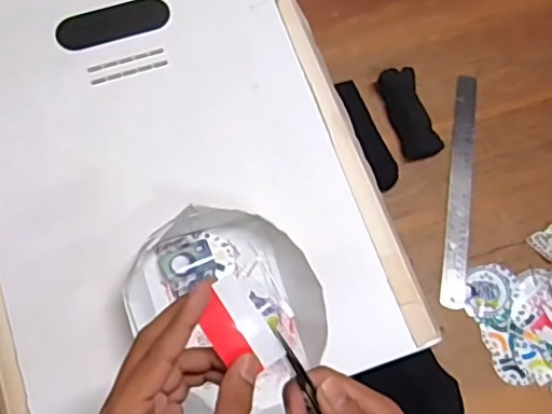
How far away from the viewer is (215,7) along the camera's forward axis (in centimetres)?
67.7

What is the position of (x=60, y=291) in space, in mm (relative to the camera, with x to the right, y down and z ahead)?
(-199, 78, 562)

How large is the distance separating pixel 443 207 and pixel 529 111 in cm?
19.2

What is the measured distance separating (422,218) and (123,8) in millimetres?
442

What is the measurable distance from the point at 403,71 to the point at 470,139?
12.6 cm

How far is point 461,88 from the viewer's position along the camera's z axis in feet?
2.87

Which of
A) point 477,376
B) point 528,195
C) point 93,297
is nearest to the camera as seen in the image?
point 93,297

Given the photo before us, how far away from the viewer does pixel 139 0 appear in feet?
2.20

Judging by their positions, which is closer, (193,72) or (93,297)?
(93,297)

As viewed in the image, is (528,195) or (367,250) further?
(528,195)

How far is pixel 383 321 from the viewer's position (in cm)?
59.1

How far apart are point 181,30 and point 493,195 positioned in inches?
17.67

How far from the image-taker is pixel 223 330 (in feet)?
1.23

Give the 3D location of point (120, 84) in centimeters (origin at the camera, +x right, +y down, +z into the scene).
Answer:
(-16.2, -12.7, 63.8)

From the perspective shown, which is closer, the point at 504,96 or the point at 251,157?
the point at 251,157

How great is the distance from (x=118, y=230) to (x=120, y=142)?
0.09 meters

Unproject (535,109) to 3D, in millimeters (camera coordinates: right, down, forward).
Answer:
(350, -132, 870)

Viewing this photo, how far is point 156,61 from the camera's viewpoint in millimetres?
652

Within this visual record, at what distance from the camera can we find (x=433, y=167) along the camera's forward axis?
0.83 m

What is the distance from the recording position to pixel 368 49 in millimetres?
880

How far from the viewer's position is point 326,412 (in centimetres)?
37.2

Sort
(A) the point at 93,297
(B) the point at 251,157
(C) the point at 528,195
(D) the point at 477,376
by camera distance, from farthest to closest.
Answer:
(C) the point at 528,195 → (D) the point at 477,376 → (B) the point at 251,157 → (A) the point at 93,297

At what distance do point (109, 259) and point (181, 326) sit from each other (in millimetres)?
244
